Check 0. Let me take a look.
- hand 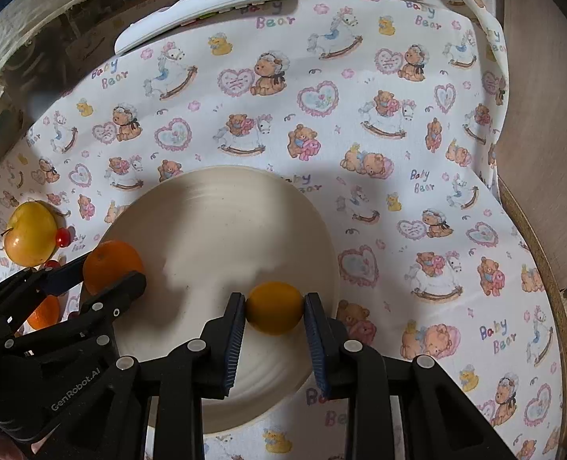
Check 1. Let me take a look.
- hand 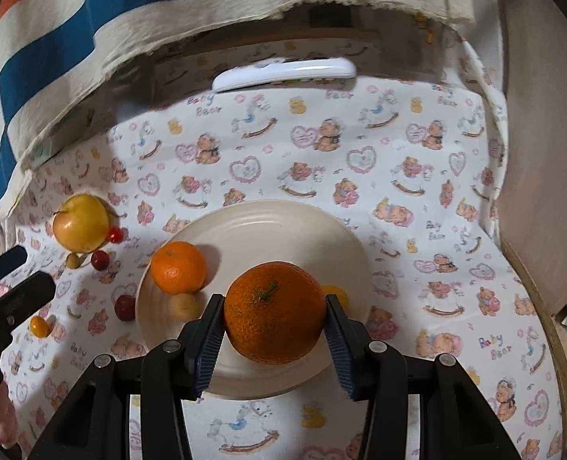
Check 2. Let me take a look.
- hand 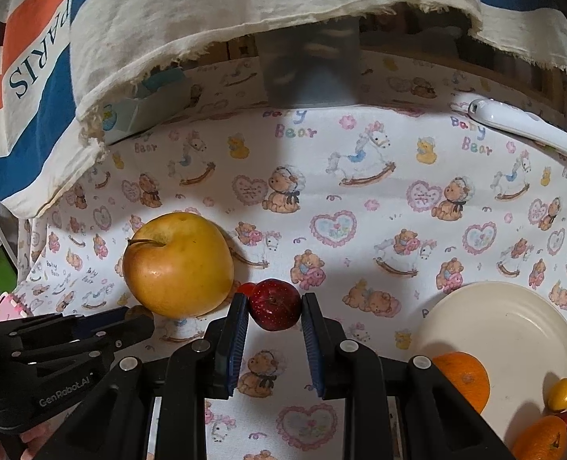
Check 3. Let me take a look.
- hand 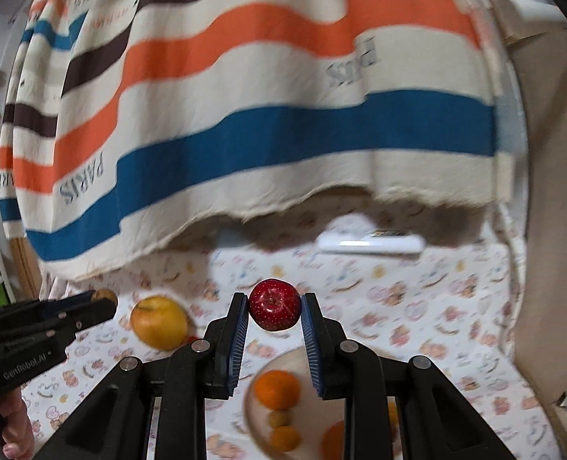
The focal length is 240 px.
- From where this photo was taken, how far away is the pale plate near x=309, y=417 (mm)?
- roughly 204 mm
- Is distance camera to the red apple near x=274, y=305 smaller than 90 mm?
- no
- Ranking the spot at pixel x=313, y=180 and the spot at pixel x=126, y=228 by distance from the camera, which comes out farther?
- the spot at pixel x=313, y=180
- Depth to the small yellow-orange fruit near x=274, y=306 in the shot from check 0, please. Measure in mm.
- roughly 114 mm
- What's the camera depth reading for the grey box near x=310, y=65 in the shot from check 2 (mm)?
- roughly 140 mm
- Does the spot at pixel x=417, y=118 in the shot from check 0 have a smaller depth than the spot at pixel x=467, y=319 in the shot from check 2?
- no
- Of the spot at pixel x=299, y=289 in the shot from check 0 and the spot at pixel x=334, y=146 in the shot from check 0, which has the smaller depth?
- the spot at pixel x=299, y=289 in the shot from check 0
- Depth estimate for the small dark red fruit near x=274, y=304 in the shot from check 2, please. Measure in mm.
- roughly 113 mm
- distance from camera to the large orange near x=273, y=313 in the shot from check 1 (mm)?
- roughly 93 mm
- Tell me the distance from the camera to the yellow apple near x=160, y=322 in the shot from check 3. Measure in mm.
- roughly 295 mm
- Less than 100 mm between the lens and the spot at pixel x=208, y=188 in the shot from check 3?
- no
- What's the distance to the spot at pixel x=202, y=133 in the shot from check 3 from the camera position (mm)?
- roughly 264 mm
